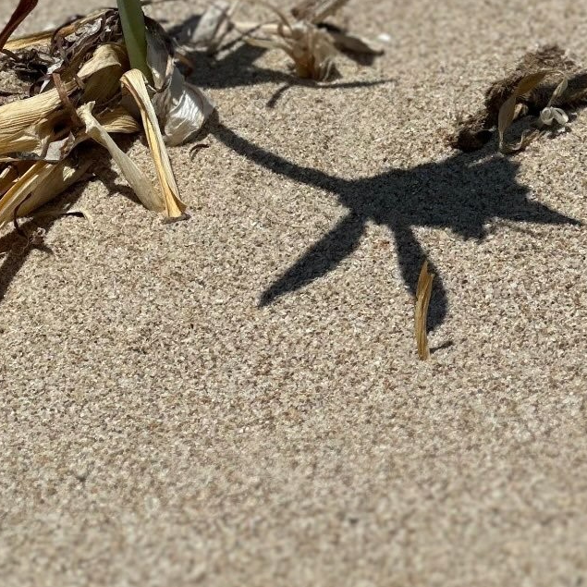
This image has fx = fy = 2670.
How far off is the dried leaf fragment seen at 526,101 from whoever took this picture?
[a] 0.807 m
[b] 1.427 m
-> a
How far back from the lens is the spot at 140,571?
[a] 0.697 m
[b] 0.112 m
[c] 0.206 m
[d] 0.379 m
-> a
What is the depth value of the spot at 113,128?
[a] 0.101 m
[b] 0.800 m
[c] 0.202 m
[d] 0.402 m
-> b
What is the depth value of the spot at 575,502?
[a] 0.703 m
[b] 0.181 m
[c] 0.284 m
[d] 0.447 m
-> a
